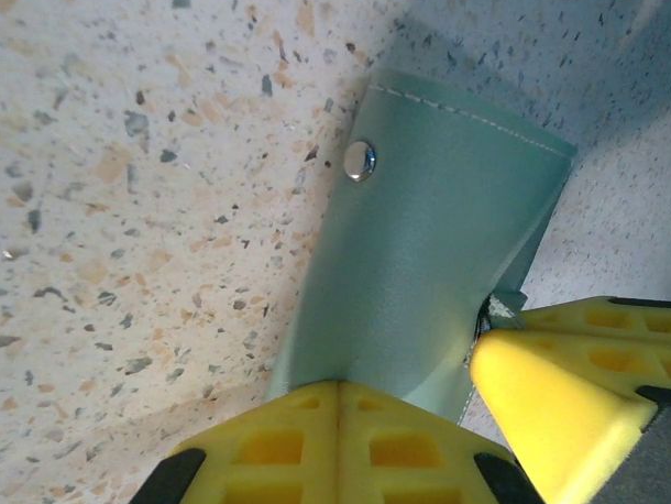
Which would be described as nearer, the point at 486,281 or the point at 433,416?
the point at 433,416

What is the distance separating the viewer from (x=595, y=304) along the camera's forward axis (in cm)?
11.6

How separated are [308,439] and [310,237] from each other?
3.8cm

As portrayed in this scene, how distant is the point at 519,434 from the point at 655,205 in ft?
0.673

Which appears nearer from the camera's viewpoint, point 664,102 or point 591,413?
point 591,413

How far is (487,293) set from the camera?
0.109 metres

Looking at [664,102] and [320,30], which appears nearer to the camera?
[320,30]

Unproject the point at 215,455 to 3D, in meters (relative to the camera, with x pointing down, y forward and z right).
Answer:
(0.030, 0.063, -0.018)

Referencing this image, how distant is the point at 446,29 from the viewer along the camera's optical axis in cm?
8.5

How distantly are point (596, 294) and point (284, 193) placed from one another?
23.1cm

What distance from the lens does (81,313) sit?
0.065m

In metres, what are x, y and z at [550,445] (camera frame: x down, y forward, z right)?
(0.042, 0.092, 0.046)

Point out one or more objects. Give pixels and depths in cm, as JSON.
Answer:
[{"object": "card holder", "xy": [421, 272], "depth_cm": 8.8}, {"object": "metal snap stud", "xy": [360, 160], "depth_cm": 7.7}]

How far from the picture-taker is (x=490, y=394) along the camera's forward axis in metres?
0.108

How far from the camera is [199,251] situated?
0.073 m

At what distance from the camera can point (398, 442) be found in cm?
7.2

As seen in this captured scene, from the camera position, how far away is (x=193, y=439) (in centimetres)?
6.7

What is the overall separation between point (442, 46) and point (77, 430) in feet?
0.326
